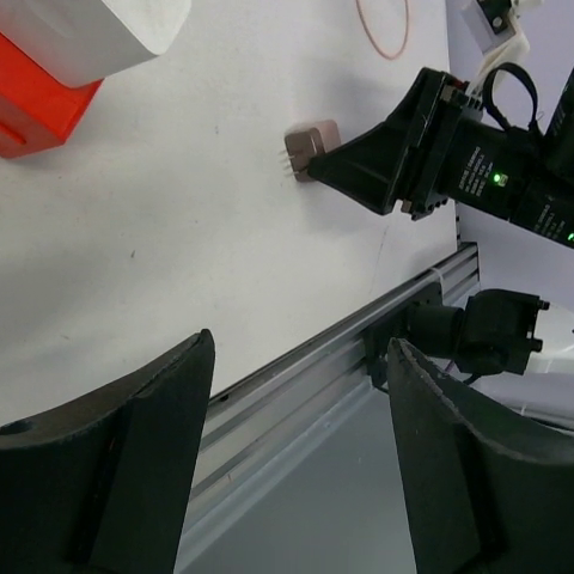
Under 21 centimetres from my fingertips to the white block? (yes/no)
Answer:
yes
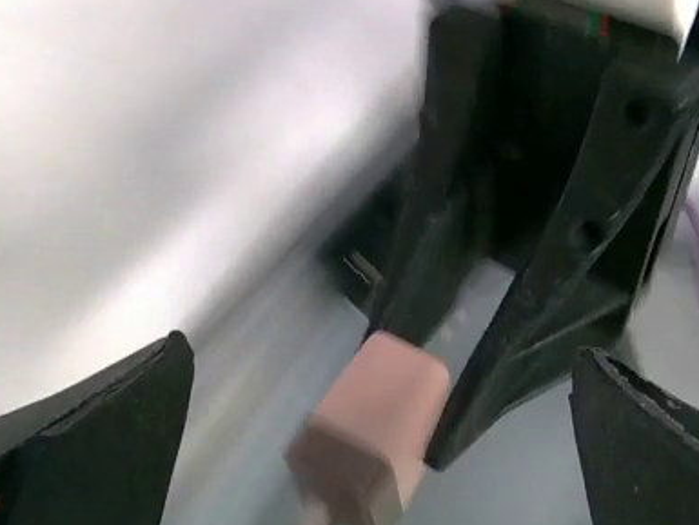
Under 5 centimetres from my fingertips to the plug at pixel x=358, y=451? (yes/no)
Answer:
yes
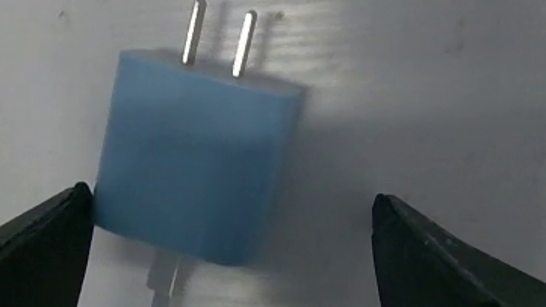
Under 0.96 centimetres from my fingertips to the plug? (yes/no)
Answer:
no
